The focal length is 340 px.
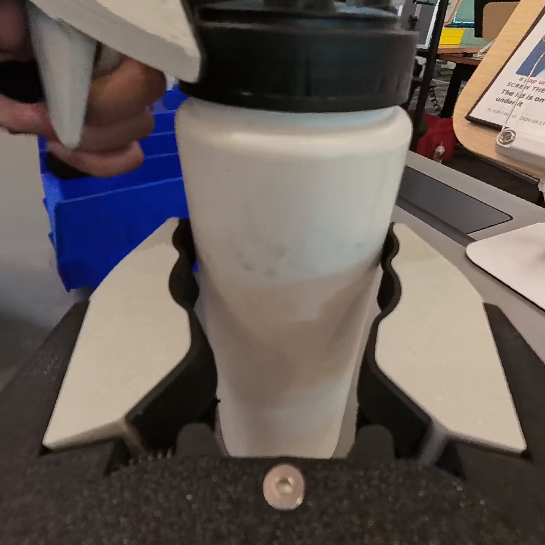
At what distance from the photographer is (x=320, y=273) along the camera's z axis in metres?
0.100

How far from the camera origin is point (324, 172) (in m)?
0.080

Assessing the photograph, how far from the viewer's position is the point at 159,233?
0.115 metres

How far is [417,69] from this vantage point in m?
2.228

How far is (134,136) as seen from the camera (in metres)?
0.171

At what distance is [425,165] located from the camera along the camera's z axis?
0.564 meters

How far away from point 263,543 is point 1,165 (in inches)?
27.17

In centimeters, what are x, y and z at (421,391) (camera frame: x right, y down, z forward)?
(2.9, 2.3, 6.7)

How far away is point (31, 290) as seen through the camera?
0.316 metres

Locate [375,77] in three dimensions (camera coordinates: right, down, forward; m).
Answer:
(0.024, -0.045, 0.074)

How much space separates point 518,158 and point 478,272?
0.124 metres

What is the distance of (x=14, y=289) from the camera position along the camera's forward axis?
1.036ft

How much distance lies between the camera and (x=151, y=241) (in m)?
0.111

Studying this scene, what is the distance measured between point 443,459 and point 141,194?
245 millimetres

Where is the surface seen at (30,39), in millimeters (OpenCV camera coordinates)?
(-79, -78, 111)
